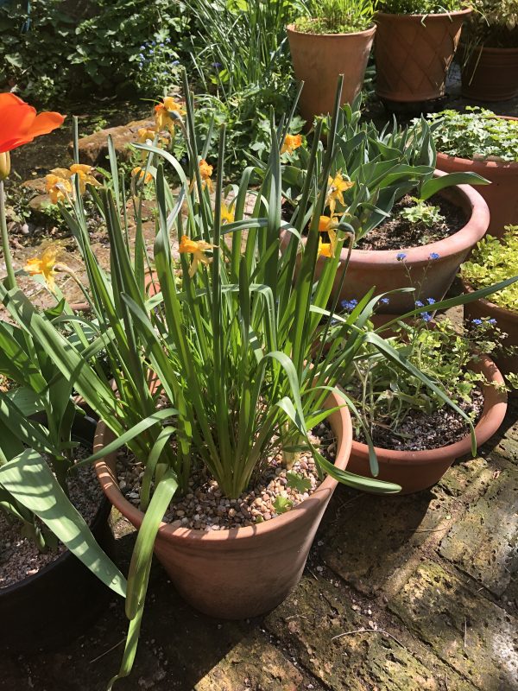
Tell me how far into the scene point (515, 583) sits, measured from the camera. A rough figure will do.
117 cm from the camera.
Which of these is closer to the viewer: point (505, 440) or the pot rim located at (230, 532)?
The pot rim located at (230, 532) is closest.
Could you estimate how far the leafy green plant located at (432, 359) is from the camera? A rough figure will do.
128 cm from the camera.
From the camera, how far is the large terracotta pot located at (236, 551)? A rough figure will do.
That's 99 cm.
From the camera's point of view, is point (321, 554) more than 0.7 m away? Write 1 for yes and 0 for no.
1
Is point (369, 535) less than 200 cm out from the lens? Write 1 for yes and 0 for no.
1
